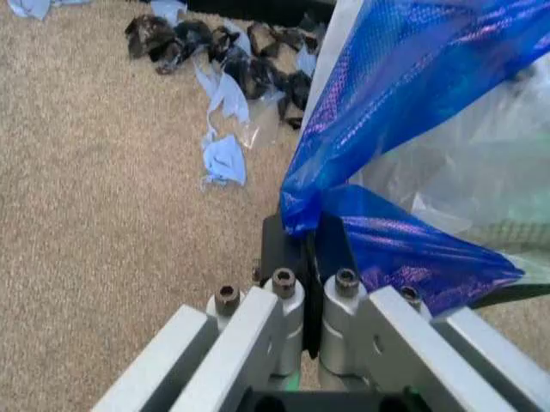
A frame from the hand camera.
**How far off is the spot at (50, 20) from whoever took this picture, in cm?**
35.5cm

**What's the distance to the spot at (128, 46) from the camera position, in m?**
0.378m

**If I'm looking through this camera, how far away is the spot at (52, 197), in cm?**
28.5cm

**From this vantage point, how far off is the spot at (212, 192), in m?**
0.343m

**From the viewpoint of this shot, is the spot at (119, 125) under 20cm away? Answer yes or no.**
no

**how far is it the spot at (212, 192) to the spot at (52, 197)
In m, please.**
0.166m

